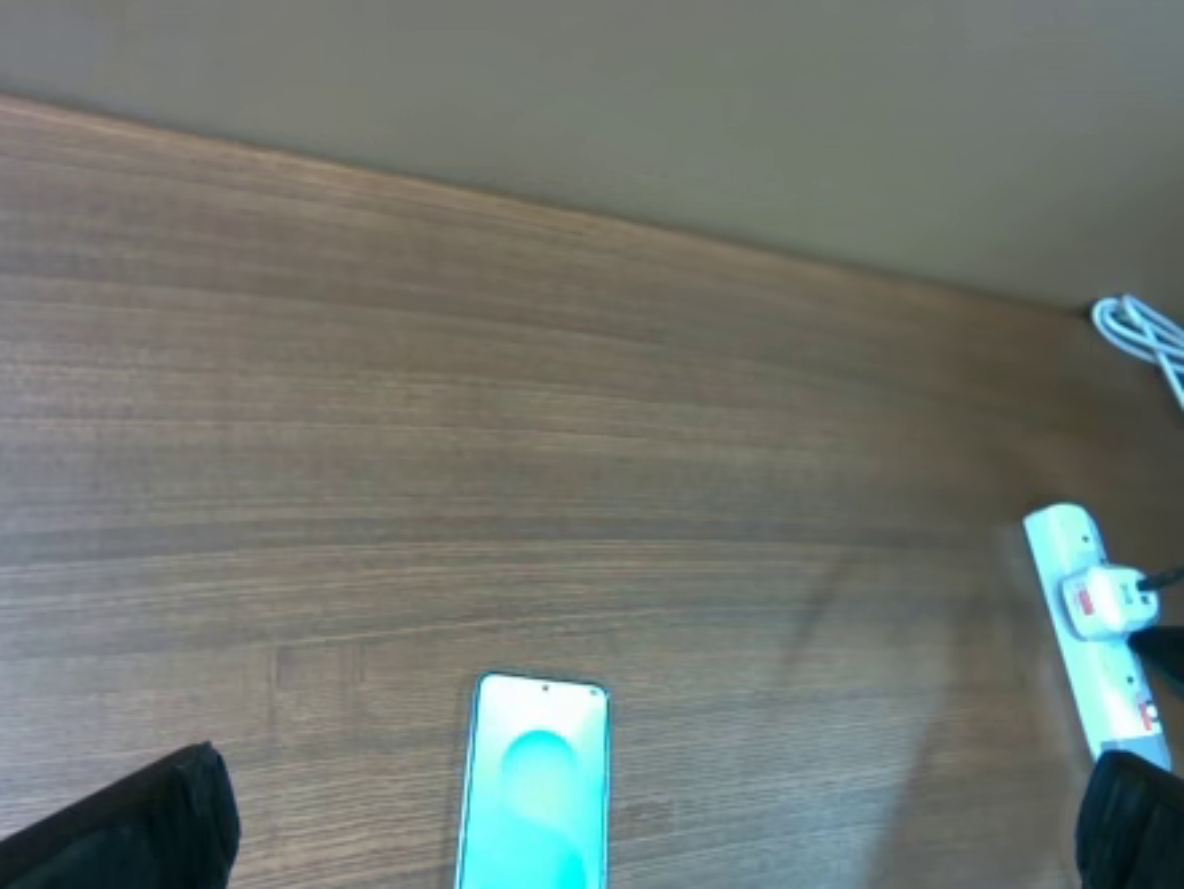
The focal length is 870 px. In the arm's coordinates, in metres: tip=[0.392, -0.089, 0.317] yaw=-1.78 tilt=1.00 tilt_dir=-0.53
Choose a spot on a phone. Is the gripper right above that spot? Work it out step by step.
Phone: pixel (535, 817)
Going straight down, the gripper lands at: (307, 885)
Gap right in the image ≈ 0.095 m
Gap up in the image ≈ 0.033 m
Image right, in the arm's axes = (cos(yaw), sin(yaw)) = (cos(-1.78), sin(-1.78)) = (-0.208, -0.978)
Image up, in the arm's axes = (-sin(yaw), cos(yaw)) = (0.978, -0.208)
Move = gap right × image right + gap up × image up = 0.095 × (-0.208, -0.978) + 0.033 × (0.978, -0.208) = (0.013, -0.100) m
Goal = tip + move = (0.392, -0.089) + (0.013, -0.100) = (0.405, -0.189) m
Length of the move = √(0.013² + (-0.100)²) = 0.101 m
Lined up (within 0.02 m)? 0.101 ≥ 0.02, so no
